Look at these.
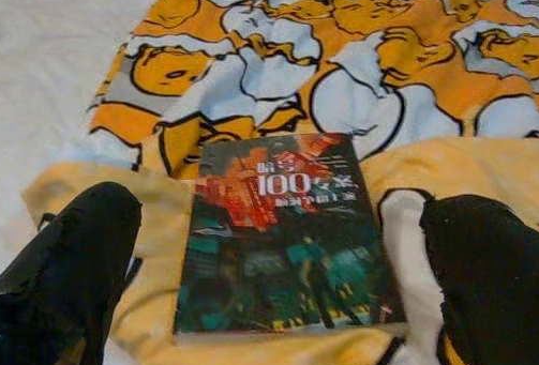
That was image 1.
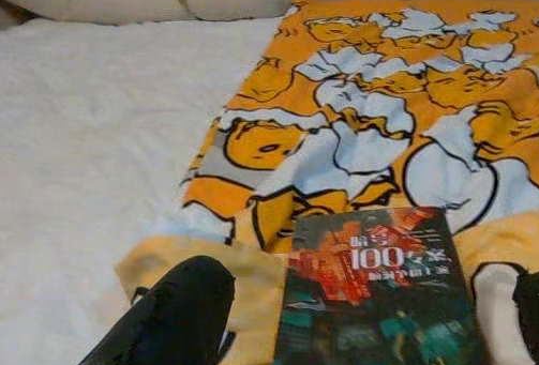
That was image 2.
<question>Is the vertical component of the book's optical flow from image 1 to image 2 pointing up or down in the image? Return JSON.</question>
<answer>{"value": "down"}</answer>
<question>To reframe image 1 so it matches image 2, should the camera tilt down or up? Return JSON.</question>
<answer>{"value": "up"}</answer>
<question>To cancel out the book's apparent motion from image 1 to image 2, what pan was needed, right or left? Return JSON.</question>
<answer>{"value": "right"}</answer>
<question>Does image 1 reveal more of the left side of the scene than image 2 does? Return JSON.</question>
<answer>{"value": "no"}</answer>
